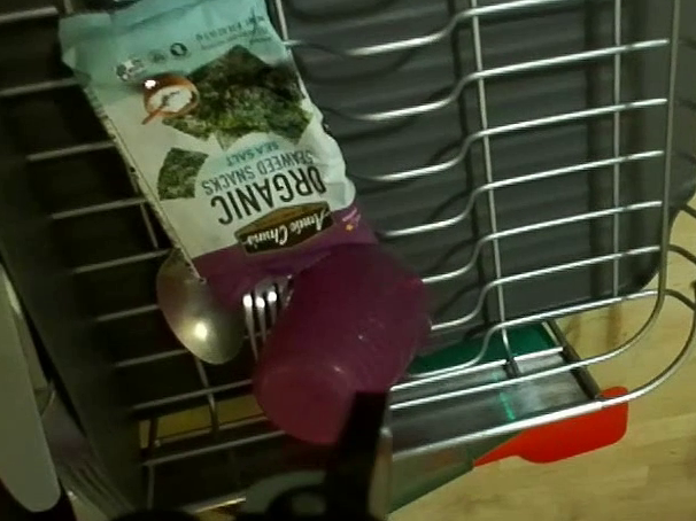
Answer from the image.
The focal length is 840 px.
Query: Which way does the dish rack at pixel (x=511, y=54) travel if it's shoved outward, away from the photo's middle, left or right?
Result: right
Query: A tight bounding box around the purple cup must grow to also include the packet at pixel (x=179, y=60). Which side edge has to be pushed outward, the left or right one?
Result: left
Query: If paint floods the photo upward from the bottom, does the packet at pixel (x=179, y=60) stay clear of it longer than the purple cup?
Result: yes
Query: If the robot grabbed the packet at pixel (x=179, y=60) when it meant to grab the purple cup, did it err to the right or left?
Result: left
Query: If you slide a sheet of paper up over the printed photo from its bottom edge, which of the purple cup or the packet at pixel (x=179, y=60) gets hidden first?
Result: the purple cup
